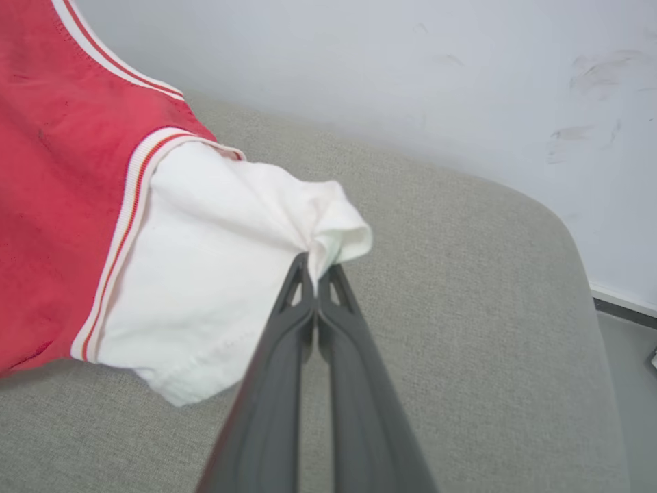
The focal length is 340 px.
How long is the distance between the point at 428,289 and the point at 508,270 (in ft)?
0.321

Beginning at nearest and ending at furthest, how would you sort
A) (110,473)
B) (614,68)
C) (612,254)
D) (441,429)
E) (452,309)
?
(110,473)
(441,429)
(452,309)
(614,68)
(612,254)

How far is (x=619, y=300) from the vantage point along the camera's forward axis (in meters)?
0.702

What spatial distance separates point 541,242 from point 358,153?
23.1 centimetres

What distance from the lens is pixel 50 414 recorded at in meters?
0.198

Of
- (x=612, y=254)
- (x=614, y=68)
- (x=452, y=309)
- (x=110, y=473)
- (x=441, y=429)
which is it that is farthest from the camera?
(x=612, y=254)

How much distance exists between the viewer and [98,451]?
0.194 m

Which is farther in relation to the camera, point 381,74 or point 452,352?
point 381,74

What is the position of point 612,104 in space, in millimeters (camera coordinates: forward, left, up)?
(441, -376, 188)

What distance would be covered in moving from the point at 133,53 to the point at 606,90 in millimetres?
733

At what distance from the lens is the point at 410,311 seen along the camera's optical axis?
0.937 ft

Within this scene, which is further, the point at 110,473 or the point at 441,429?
the point at 441,429

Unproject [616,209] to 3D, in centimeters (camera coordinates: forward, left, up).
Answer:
(55.5, -47.4, 6.2)

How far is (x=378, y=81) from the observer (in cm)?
50.0

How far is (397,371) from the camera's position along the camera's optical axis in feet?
0.838

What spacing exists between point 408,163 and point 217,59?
0.370m

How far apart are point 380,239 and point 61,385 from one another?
27.1 cm

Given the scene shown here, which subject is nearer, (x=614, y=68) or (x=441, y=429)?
(x=441, y=429)

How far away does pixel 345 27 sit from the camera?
0.455 m

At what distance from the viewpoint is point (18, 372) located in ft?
0.673

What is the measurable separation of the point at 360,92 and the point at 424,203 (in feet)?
0.828

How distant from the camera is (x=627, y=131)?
0.460m

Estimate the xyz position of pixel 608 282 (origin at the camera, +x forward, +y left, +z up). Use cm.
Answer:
(68.1, -56.3, -7.2)
